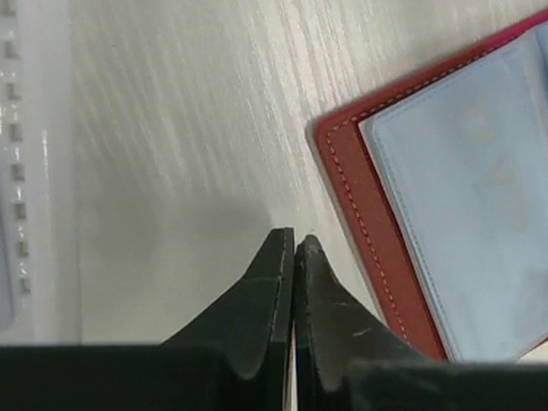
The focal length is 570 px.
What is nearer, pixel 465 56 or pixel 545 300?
pixel 465 56

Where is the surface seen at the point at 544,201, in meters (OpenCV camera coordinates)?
(0.087, -0.001, 0.180)

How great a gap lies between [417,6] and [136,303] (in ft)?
0.37

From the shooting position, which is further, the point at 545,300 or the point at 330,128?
the point at 545,300

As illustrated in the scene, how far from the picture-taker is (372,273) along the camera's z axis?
0.17 metres

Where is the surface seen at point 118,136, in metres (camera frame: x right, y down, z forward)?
(-0.039, -0.018, 0.144)

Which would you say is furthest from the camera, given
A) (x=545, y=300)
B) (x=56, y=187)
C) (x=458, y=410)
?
(x=545, y=300)

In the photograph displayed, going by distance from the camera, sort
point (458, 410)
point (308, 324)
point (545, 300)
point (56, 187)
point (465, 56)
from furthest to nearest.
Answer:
point (545, 300) → point (465, 56) → point (56, 187) → point (308, 324) → point (458, 410)

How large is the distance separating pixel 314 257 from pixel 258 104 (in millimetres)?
50

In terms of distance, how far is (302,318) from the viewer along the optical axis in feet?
0.30

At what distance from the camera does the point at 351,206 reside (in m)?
0.16

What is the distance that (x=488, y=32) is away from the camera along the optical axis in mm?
168

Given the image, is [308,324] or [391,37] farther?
[391,37]

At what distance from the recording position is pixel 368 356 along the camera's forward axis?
77 millimetres

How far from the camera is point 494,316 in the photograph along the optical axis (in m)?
0.18

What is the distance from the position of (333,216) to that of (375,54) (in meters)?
0.05

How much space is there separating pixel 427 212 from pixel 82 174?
0.10 m

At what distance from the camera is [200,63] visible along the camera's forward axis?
0.477ft

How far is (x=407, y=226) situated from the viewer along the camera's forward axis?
0.543ft

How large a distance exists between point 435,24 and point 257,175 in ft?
0.22

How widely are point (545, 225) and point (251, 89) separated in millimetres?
106

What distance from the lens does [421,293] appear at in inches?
6.96

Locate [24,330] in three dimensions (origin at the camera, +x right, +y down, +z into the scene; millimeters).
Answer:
(-63, 31, 146)
